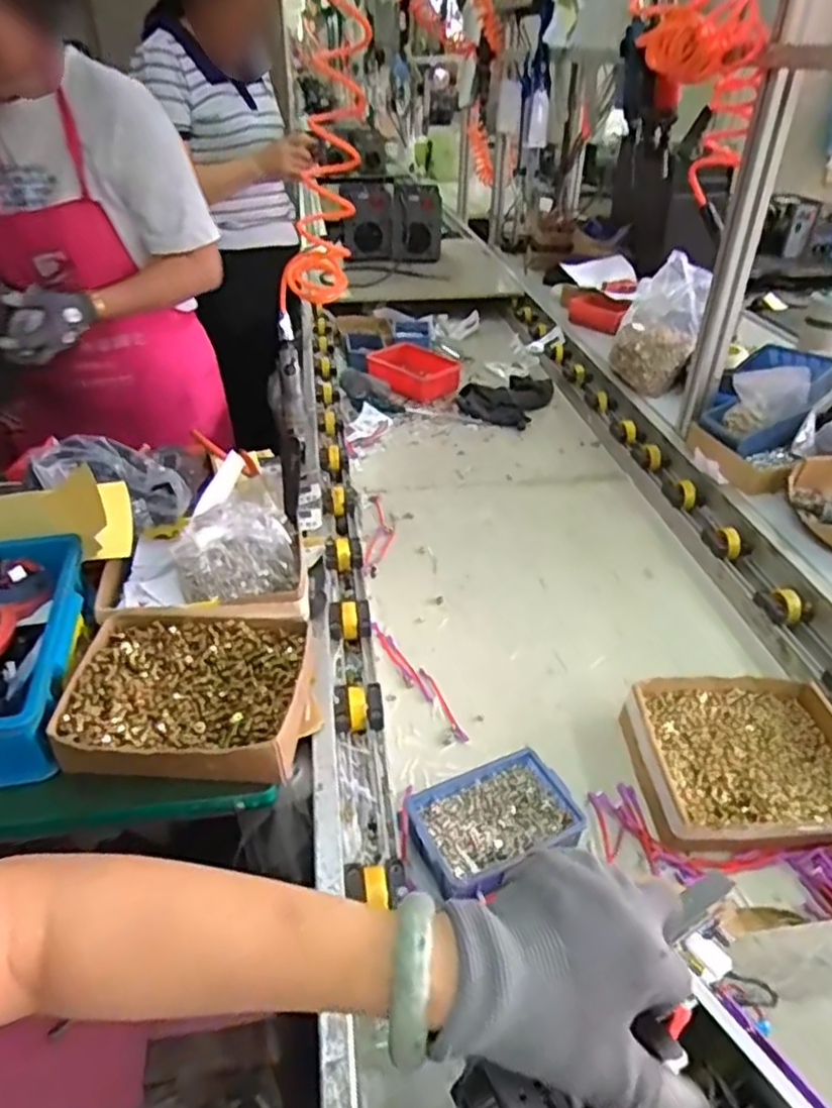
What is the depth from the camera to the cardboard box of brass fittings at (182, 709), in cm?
68.1
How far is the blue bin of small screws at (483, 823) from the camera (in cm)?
65.7
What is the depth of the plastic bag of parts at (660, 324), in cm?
139.7
